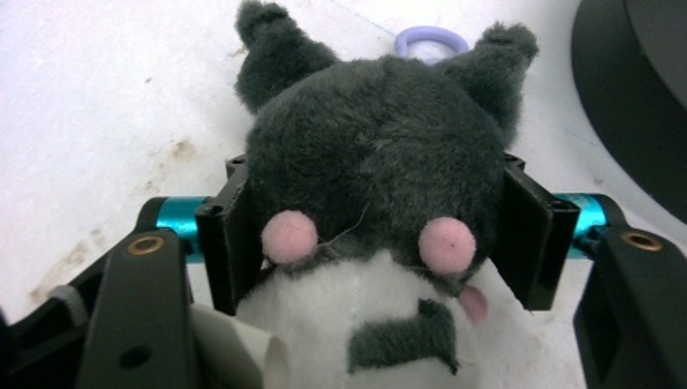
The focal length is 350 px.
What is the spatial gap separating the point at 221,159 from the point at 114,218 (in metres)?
0.043

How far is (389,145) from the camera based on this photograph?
0.245 ft

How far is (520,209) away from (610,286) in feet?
0.074

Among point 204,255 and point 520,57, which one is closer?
point 204,255

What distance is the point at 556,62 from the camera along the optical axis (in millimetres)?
128

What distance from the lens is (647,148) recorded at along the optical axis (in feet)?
0.338

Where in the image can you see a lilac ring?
(433, 34)

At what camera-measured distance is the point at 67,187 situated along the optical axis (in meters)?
0.133

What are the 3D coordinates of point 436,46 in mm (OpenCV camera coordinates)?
(36, -58, 137)

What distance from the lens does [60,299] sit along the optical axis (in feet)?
0.210

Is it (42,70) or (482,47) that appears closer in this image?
(482,47)

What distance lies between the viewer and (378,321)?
66mm

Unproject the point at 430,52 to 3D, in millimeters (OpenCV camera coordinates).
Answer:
(34, -55, 136)

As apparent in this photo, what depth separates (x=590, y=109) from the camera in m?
0.118

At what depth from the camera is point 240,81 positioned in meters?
0.101

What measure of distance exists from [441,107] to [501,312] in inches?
2.52

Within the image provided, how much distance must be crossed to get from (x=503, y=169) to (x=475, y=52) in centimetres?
3.3

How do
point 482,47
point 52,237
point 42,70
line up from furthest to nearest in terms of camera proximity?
point 42,70
point 52,237
point 482,47
